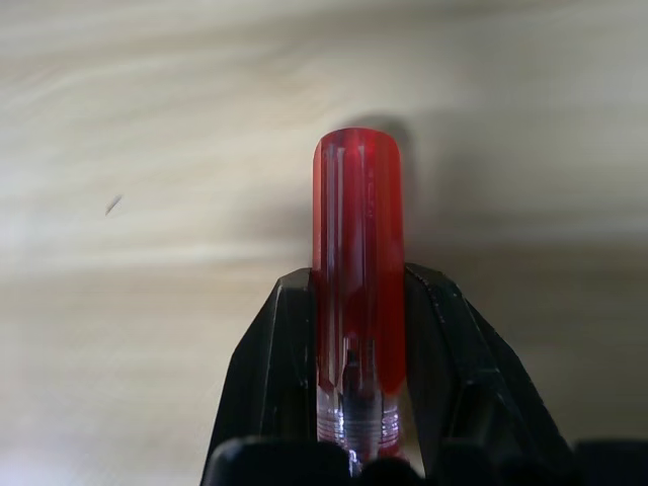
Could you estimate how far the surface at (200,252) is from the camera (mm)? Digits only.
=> 129
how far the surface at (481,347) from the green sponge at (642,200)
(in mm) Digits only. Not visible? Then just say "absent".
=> absent
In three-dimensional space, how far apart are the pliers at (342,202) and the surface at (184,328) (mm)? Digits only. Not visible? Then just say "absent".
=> absent
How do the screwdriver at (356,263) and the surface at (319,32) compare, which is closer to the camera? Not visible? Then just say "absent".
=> screwdriver at (356,263)
